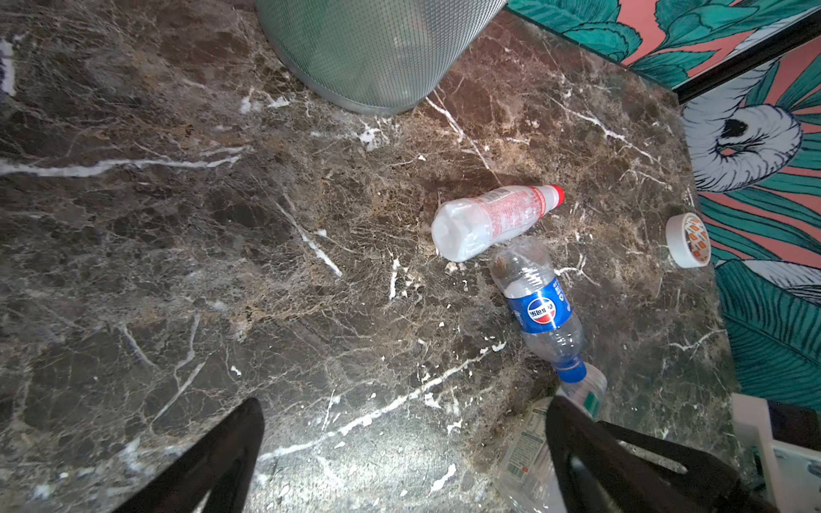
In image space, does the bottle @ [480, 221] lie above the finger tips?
yes
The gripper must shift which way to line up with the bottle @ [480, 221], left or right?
right
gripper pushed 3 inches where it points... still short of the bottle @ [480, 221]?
yes
